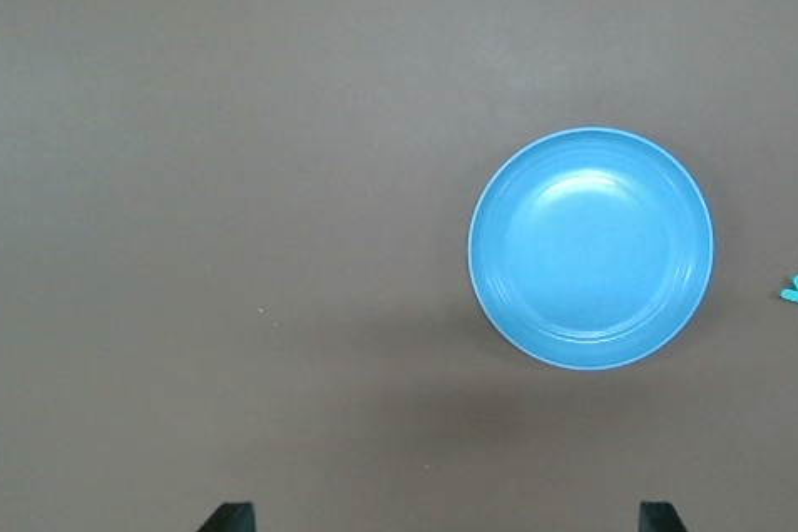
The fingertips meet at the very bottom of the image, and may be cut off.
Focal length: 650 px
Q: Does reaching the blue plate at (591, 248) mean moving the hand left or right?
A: right
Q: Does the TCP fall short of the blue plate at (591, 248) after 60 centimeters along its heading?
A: No.
